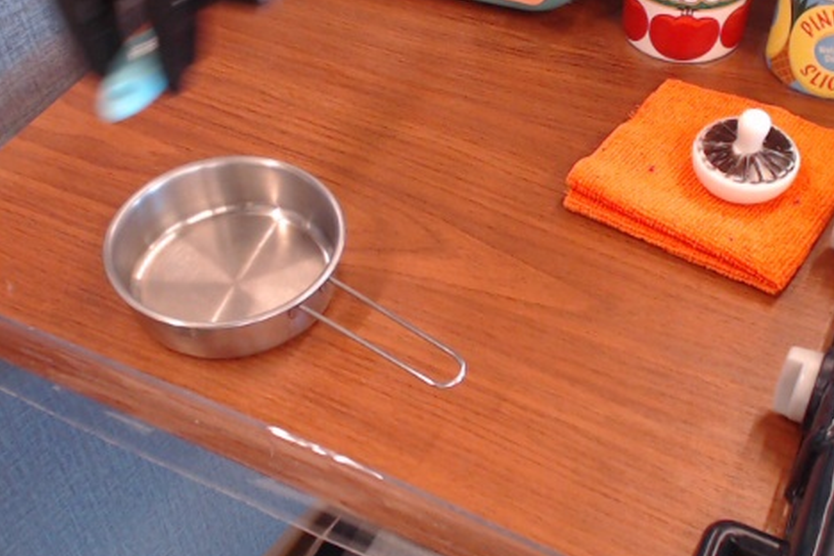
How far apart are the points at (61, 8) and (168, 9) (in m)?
0.040
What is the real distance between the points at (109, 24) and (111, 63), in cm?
1.5
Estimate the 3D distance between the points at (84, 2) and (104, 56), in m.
0.027
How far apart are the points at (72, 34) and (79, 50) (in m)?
0.007
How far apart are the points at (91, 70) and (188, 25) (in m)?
0.048
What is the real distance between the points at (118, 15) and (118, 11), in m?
0.001
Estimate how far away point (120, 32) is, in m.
0.413
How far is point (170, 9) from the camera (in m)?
0.375
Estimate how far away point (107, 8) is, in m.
0.398
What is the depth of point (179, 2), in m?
0.372
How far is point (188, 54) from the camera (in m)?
0.391
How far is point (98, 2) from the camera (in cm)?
39.0
